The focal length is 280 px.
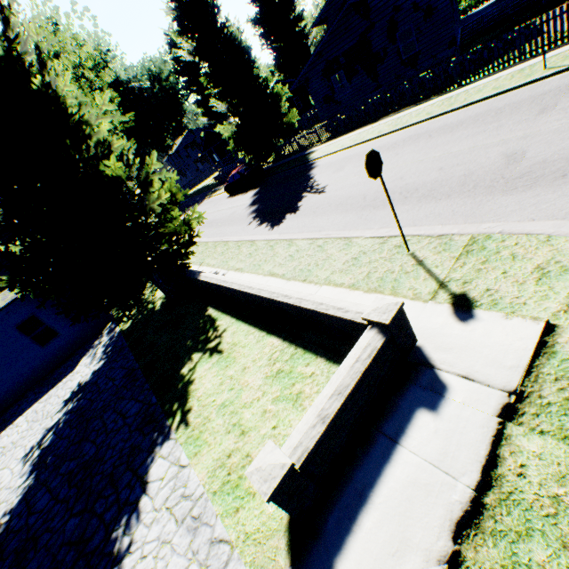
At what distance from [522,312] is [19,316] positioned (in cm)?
1785

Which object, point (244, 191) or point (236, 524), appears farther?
point (244, 191)

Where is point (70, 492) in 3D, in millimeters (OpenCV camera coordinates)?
(-4612, 4497, 6137)

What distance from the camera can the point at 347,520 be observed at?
10.4 ft

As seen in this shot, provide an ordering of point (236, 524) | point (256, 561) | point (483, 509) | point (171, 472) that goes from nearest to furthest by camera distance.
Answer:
point (483, 509)
point (256, 561)
point (236, 524)
point (171, 472)

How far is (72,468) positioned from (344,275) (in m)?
7.97

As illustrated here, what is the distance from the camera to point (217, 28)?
21062 millimetres

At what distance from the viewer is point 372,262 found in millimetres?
6621

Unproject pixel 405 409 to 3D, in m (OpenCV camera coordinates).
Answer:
(1.60, 1.65, 3.75)

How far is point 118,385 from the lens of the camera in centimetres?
884

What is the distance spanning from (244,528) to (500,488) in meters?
3.06

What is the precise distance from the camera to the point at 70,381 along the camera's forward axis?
11227mm

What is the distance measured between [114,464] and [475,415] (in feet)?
22.7

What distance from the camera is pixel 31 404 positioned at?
1162cm

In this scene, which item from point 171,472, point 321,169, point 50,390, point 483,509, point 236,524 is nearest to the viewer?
point 483,509

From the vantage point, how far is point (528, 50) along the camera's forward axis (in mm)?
11961

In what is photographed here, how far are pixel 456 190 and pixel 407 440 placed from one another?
647 centimetres

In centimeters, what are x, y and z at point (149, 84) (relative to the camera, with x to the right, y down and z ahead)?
(-2055, -3045, 4341)

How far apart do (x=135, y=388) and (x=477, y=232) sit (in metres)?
9.36

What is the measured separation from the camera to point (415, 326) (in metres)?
4.66

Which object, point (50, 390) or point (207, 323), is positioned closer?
point (207, 323)

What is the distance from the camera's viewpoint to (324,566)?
2982 mm

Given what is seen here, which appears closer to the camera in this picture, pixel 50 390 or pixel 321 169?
pixel 50 390
